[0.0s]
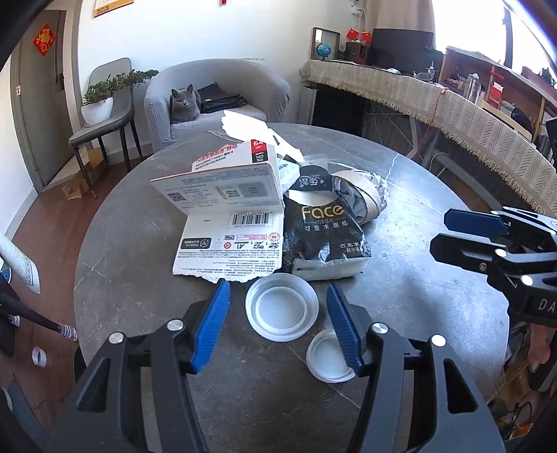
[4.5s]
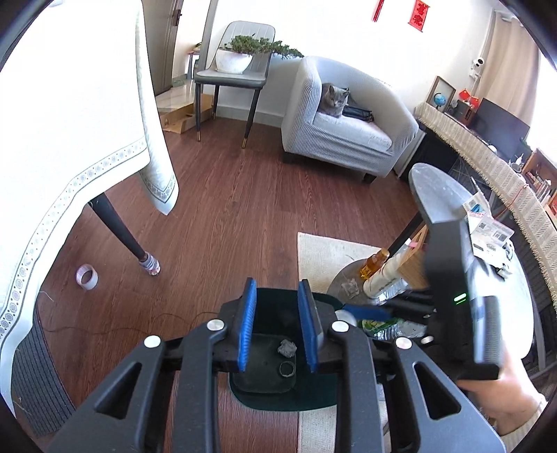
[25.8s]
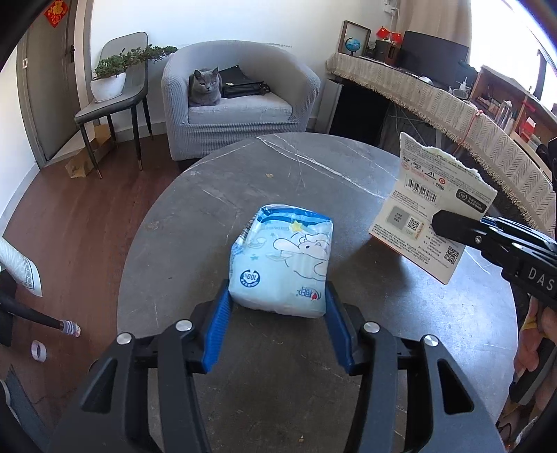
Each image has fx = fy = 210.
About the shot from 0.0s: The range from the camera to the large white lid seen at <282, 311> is 12.0 cm.
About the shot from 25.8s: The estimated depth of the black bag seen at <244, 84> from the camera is 89.6 cm.
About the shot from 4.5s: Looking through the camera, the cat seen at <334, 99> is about 85.7 cm away.
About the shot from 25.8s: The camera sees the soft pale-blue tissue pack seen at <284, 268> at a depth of 11.4 cm.
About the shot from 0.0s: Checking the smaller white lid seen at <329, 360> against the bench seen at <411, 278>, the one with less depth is the smaller white lid.
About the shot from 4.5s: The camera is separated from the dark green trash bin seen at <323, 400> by 29.6 cm.
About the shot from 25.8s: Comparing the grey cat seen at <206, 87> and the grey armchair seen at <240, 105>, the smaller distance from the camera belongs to the grey cat.
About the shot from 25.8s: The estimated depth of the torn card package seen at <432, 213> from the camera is 12.4 cm.
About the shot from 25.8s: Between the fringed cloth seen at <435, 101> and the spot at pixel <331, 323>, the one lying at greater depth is the fringed cloth seen at <435, 101>.
